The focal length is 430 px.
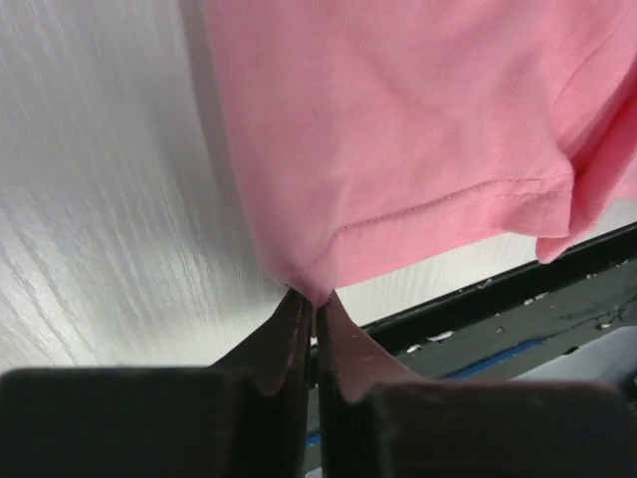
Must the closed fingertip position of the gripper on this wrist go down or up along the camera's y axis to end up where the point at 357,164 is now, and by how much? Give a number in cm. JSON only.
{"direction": "up", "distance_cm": 3.9}

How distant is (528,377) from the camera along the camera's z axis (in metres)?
0.36

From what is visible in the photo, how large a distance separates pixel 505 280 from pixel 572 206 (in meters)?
0.10

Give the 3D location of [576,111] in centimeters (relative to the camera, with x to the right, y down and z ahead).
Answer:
(8.1, -4.0, 13.6)

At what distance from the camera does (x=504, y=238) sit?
0.18 metres

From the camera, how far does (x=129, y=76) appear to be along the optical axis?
79mm

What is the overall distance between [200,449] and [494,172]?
0.13 meters

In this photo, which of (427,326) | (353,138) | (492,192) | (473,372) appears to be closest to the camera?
(353,138)

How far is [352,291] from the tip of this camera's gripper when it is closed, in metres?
0.02

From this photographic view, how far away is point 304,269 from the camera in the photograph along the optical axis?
0.432 ft

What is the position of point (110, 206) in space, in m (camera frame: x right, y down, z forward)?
(-0.047, -0.007, 0.097)

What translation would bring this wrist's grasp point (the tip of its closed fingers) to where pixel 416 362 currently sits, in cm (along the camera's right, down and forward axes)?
(5.8, 5.0, 9.3)

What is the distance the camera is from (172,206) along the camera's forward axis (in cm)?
10.3

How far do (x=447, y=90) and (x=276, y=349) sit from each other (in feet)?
0.25

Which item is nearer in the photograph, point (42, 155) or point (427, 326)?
point (42, 155)

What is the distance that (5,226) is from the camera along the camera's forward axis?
8.9 cm

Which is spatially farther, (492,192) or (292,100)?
(492,192)

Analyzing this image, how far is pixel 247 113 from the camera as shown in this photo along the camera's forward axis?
0.307ft

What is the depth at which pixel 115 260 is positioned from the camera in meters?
0.11

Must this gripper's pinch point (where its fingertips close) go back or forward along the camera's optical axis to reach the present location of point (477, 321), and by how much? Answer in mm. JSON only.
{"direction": "forward", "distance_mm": 90}

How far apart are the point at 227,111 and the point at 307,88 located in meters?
0.02

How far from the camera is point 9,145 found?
0.08 m

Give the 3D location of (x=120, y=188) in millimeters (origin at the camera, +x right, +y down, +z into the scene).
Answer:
(-44, -11, 94)

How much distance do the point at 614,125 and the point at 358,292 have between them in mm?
104

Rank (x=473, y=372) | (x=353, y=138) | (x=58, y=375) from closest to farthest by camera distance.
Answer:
(x=58, y=375) → (x=353, y=138) → (x=473, y=372)

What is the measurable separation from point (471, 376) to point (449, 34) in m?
0.24

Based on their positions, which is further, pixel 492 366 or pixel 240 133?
pixel 492 366
